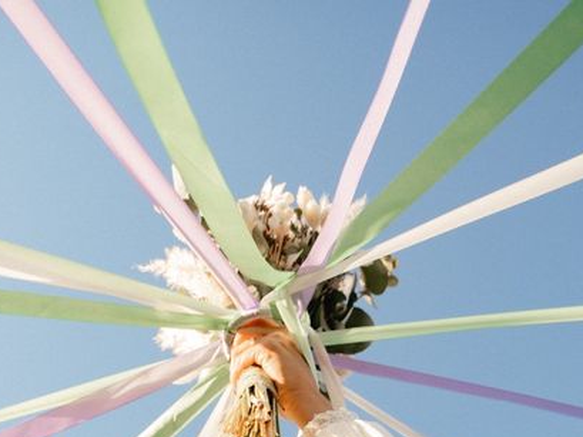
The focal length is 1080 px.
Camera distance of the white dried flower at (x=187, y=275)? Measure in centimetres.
roughly 114.5 cm
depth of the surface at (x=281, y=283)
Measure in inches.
roughly 40.1 in
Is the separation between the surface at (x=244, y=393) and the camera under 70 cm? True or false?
false
